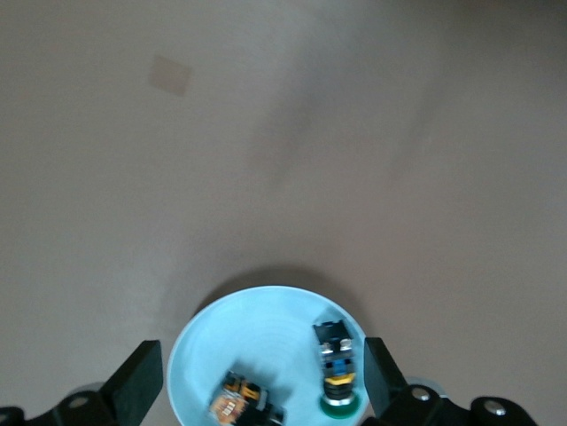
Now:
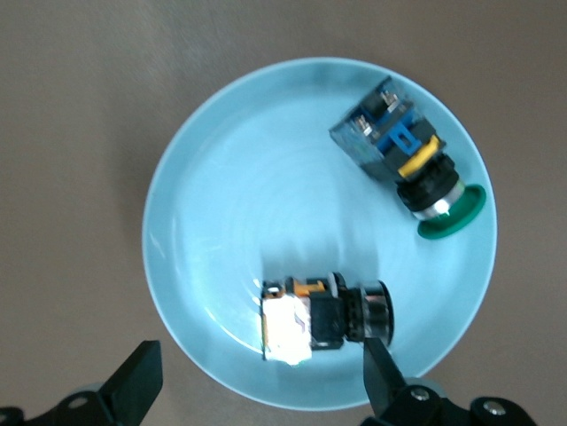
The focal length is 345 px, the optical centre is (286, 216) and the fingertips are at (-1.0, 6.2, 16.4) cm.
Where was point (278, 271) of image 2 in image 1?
[240, 369]
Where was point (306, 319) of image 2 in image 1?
[238, 413]
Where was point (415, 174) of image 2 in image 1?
[333, 385]
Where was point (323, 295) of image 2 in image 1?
[254, 406]
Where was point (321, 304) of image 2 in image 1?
[251, 410]
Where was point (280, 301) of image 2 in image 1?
[231, 394]
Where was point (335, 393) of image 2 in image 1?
out of view
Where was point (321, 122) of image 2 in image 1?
[311, 317]
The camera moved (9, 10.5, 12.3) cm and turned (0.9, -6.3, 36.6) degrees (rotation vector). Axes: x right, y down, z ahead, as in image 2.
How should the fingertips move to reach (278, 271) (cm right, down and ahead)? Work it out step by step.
In image 1: (240, 369)
Lens distortion: small
Without the rotation = (240, 369) rotated by (-0.9, 6.3, -36.6) degrees = (379, 362)
Shift in x = 379 - 278 = 101 px
Pixels from centre = 379 - 286 = 93 px
Depth = (focal length * move right - pixels from centre * move ahead) / shift = (345 * 9 - 93 * 12.3) / 101 = (3105 - 1143.9) / 101 = 1961.1 / 101 = 19.4 cm
Right of the camera = (x - centre x) * depth / focal length = (278 - 286) * 19.4 / 345 = -0.4 cm
Down from the camera = (y - centre y) * depth / focal length = (271 - 216) * 19.4 / 345 = 3.1 cm
From the fingertips = (right, down, depth) - fingertips = (-0.4, 3.1, 19.4) - (-1.0, 6.2, 16.4) = (0.6, -3.1, 3.0) cm
Would the fingertips close on that exact spot? no
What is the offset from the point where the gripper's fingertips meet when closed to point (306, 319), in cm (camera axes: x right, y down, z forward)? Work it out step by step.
In image 1: (238, 413)
Lens distortion: small
Without the rotation = (238, 413) rotated by (-0.9, 6.3, -36.6) degrees = (404, 400)
Shift in x = 404 - 306 = 98 px
Pixels from centre = 404 - 286 = 118 px
Depth = (focal length * move right - pixels from centre * move ahead) / shift = (345 * 9 - 118 * 12.3) / 98 = (3105 - 1451.4) / 98 = 1653.6 / 98 = 16.9 cm
Right of the camera = (x - centre x) * depth / focal length = (306 - 286) * 16.9 / 345 = 1.0 cm
Down from the camera = (y - centre y) * depth / focal length = (319 - 216) * 16.9 / 345 = 5.0 cm
From the fingertips = (right, down, depth) - fingertips = (1.0, 5.0, 16.9) - (-1.0, 6.2, 16.4) = (2.0, -1.2, 0.5) cm
Would the fingertips close on that exact spot? maybe
